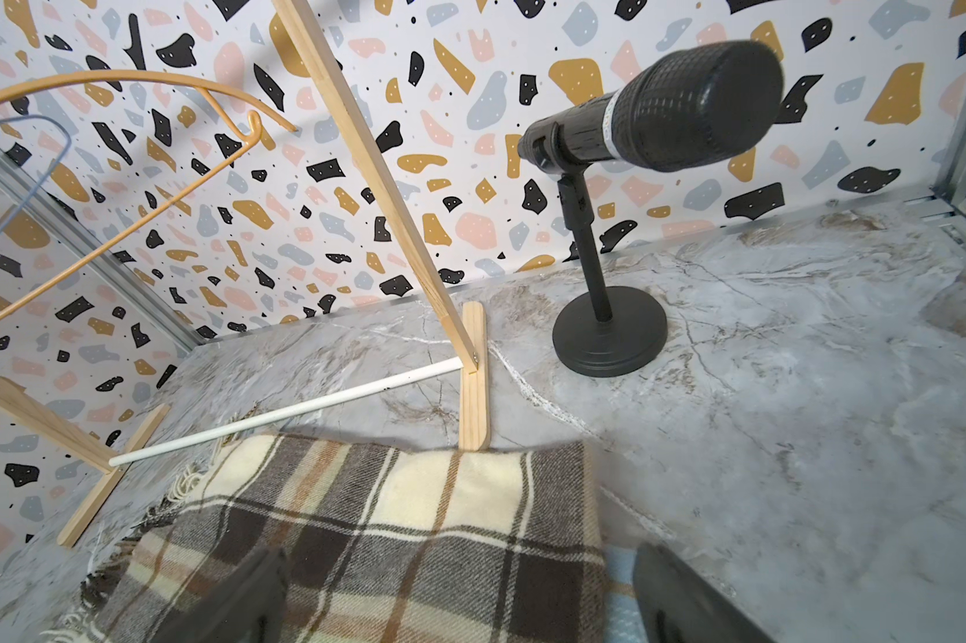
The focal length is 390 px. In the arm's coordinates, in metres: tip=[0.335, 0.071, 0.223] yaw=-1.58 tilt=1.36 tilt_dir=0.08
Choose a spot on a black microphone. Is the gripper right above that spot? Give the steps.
Black microphone: at (694, 111)
Where the gripper would land: below the image
Gap right in the image ≈ 0.105 m
Gap up in the image ≈ 0.125 m
Image right, in the arm's axes = (cos(yaw), sin(yaw)) = (cos(-1.58), sin(-1.58)) = (-0.009, -1.000)
Image up, in the arm's axes = (-sin(yaw), cos(yaw)) = (1.000, -0.009)
Move = gap right × image right + gap up × image up = 0.105 × (-0.009, -1.000) + 0.125 × (1.000, -0.009) = (0.124, -0.106) m
Goal = tip + move = (0.335, 0.071) + (0.124, -0.106) = (0.459, -0.035) m
Length of the move = √(0.124² + (-0.106)²) = 0.163 m
Lined up (within 0.02 m)? 0.163 ≥ 0.02, so no
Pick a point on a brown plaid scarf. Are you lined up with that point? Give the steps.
Brown plaid scarf: at (443, 553)
Where the gripper would land: below the image
Gap right in the image ≈ -0.084 m
Gap up in the image ≈ 0.084 m
Image right, in the arm's axes = (cos(yaw), sin(yaw)) = (cos(-1.58), sin(-1.58)) = (-0.009, -1.000)
Image up, in the arm's axes = (-sin(yaw), cos(yaw)) = (1.000, -0.009)
Move = gap right × image right + gap up × image up = -0.084 × (-0.009, -1.000) + 0.084 × (1.000, -0.009) = (0.085, 0.083) m
Goal = tip + move = (0.335, 0.071) + (0.085, 0.083) = (0.420, 0.154) m
Length of the move = √(0.085² + 0.083²) = 0.119 m
Lined up (within 0.02 m)? 0.119 ≥ 0.02, so no
